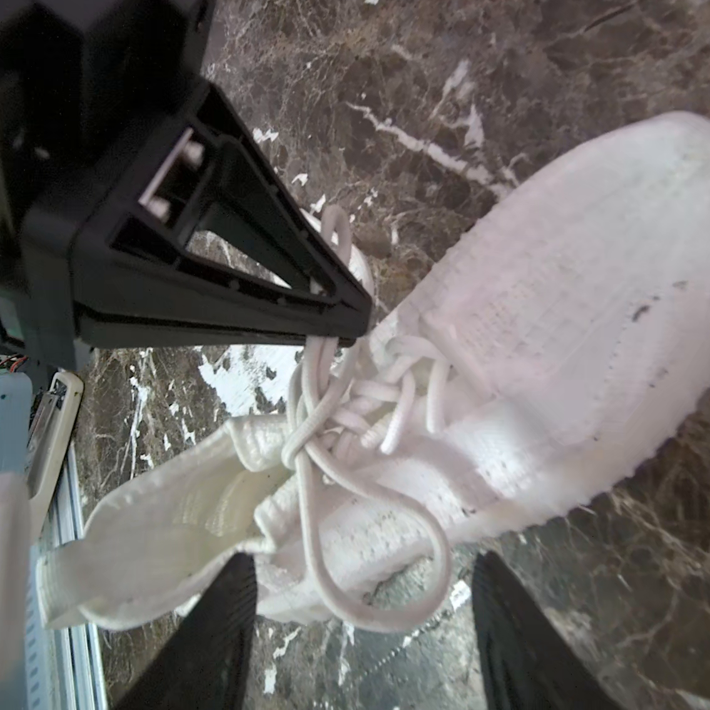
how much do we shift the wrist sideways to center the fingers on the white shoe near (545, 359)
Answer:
58 mm right
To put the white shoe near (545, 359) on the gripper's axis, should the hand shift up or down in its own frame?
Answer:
up
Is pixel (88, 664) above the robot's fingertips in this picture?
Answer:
no
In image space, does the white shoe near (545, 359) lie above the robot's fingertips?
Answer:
yes
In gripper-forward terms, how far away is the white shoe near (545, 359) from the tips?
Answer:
52 mm
